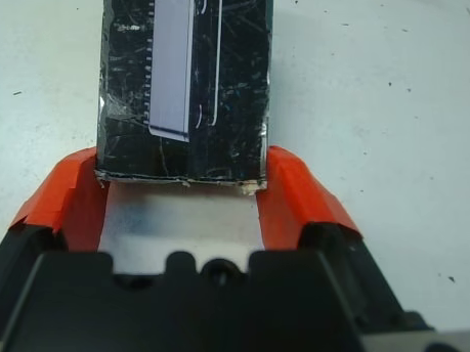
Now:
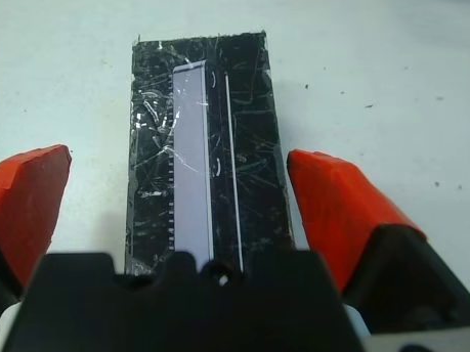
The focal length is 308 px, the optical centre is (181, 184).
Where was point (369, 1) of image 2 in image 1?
out of view
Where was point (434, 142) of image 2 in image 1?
[394, 60]
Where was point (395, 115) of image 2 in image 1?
[366, 35]
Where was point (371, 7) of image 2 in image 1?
out of view
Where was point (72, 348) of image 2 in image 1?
on the gripper
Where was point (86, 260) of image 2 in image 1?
on the gripper
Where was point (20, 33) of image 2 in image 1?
out of view
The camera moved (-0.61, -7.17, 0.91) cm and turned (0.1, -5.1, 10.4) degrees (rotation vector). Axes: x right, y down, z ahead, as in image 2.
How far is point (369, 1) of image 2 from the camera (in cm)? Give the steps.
Match in image 1: out of view, so can't triangulate
Estimated depth ≈ 20.6 cm
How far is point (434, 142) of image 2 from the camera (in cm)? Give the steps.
Match in image 1: (394, 60)
Lens distortion: small
With the camera's turn undone = (394, 60) rotated by (-0.1, 5.1, -10.4) degrees = (408, 11)
Disparity in y = 11 - 142 = -131 px
Pixels from centre = 11 - 184 = -173 px
Depth = (focal length · move down - pixels from centre · move ahead) / disparity = (308 · (-7.17) - (-173) · 0.91) / (-131) = (-2208.36 - (-157.43)) / (-131) = -2050.93 / (-131) = 15.7 cm
